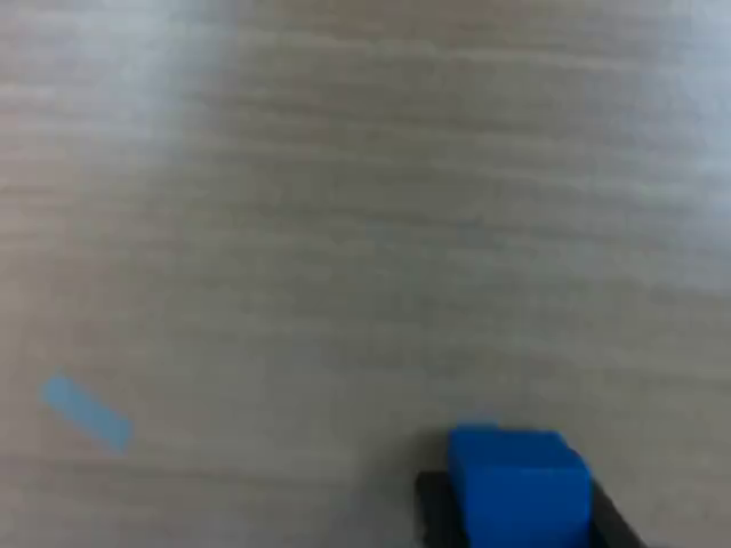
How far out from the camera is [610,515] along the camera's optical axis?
136mm

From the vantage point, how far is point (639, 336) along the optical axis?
16.5 cm

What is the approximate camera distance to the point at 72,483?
0.553 feet

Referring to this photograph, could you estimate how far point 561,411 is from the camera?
0.167 m

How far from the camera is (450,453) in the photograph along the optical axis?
0.154 meters

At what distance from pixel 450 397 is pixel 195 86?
0.093 metres

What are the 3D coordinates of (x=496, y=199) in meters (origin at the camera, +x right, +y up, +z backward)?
(0.030, 0.018, -0.160)

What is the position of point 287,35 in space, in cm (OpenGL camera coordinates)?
(-1.7, 5.3, -15.6)

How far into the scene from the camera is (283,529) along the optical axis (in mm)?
170

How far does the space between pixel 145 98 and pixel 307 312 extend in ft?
0.198

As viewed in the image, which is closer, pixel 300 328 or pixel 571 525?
pixel 571 525

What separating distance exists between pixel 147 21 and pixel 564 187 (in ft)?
0.329

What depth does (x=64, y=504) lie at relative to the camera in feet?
0.555

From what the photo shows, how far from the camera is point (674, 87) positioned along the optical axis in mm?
157

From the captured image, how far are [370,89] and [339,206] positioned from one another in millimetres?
27

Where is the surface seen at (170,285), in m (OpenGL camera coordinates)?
(-0.045, -0.002, -0.163)

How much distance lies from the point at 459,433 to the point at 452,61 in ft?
0.278

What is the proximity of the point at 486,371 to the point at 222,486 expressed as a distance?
2.72 inches

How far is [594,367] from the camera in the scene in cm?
16.6

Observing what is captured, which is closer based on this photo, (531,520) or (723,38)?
(531,520)

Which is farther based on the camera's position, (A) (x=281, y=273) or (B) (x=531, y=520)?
(A) (x=281, y=273)
